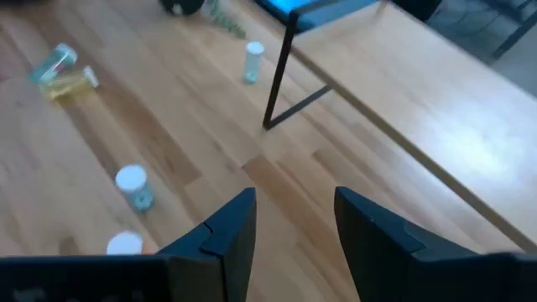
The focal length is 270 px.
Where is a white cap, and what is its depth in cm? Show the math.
Pixel: (131, 176)
Edges: (121, 168), (141, 188)
Size in pixels = √((141 − 121)² + (188 − 168)²) = 28 px
Real size ≈ 2.8 cm
Depth = focal length × real size ÷ size in pixels = 270 × 2.8 ÷ 28 = 27.0 cm
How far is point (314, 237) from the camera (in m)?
0.331
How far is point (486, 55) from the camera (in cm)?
237.2
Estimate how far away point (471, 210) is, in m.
0.404
